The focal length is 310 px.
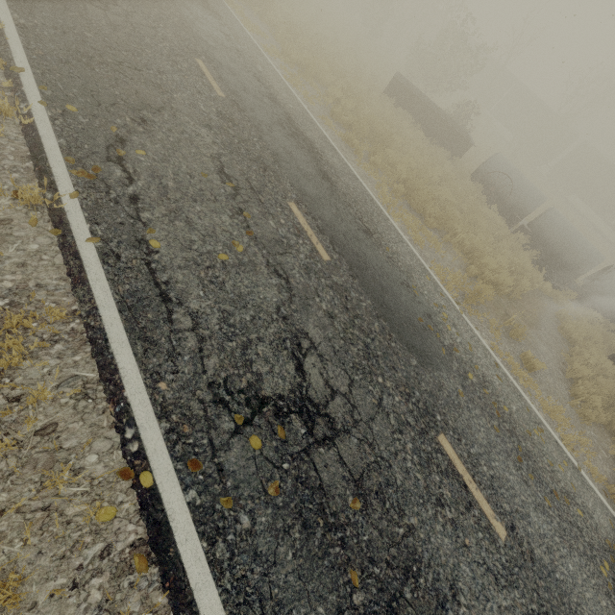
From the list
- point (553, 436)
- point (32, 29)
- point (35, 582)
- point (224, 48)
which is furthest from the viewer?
point (224, 48)

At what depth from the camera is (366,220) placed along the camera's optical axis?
7.68 meters

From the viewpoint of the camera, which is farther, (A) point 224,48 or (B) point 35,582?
(A) point 224,48

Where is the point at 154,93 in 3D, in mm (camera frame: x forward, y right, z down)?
(5984, -2983, -4161)

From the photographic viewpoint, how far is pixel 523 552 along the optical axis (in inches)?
171

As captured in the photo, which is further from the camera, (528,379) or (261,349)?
(528,379)

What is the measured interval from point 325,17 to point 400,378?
28502mm

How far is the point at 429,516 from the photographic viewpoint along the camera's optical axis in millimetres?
3893

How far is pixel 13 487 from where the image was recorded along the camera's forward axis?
2.45 meters

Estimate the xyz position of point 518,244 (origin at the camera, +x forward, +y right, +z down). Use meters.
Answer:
(13.94, 9.56, -2.85)

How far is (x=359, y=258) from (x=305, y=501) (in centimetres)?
458

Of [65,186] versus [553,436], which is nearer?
[65,186]

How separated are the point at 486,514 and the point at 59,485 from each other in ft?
16.9

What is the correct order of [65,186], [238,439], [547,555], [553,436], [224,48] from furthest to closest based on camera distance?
1. [224,48]
2. [553,436]
3. [547,555]
4. [65,186]
5. [238,439]

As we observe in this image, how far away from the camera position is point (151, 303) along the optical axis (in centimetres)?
368

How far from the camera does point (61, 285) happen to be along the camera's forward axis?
3.42 metres

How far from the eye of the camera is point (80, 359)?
3.11m

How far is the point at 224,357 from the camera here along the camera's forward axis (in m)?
3.73

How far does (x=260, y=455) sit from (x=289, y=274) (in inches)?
109

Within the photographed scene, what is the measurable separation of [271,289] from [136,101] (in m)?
4.42

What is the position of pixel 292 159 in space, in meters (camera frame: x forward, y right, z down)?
(7.39, -0.36, -3.57)

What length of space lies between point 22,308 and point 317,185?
19.6 ft
